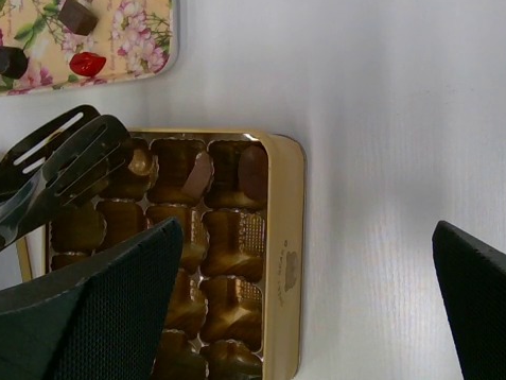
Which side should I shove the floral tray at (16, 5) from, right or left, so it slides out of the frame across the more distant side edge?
left
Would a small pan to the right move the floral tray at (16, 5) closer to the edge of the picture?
yes
